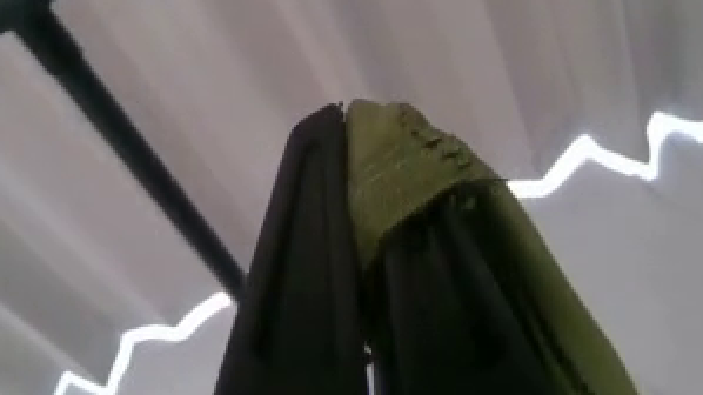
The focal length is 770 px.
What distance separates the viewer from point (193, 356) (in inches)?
63.25

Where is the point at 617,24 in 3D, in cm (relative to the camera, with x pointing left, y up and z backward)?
(-45.3, 29.8, -132.8)

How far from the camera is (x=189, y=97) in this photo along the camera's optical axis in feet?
4.040

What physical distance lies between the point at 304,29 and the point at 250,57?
0.098 metres

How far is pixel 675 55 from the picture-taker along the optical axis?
141.6 cm

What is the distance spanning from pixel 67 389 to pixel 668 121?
1.372 meters

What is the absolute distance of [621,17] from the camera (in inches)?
51.68

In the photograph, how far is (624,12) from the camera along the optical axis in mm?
1307

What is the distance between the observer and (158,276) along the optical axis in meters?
1.502

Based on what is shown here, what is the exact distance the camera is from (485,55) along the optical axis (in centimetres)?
131.4

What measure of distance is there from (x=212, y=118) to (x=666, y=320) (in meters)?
0.834

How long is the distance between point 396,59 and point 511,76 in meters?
0.222

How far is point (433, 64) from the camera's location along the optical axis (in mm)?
1308

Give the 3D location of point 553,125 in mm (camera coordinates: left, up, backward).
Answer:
(-381, 138, -1472)

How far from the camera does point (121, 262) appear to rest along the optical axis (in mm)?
1444

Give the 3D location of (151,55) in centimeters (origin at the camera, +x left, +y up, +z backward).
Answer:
(31.1, 22.2, -115.7)

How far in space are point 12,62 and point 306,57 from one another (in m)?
0.455

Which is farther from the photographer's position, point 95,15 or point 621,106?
point 621,106

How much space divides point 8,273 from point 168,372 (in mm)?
406

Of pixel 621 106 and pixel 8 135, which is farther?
pixel 621 106
